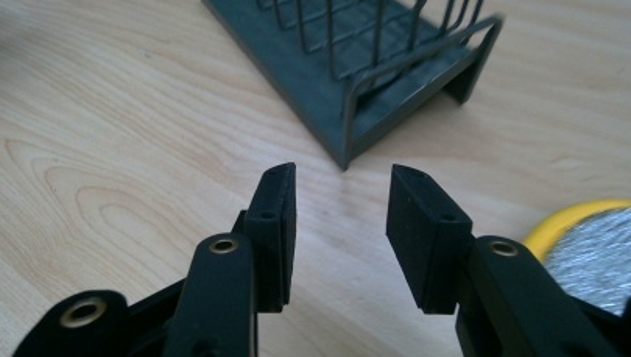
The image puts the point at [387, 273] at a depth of 15cm.
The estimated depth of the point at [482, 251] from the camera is 7cm.
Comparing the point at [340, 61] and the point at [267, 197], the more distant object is the point at [340, 61].
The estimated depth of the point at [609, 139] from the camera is 19cm.
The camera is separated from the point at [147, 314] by 6cm.
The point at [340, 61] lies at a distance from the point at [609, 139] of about 16cm.
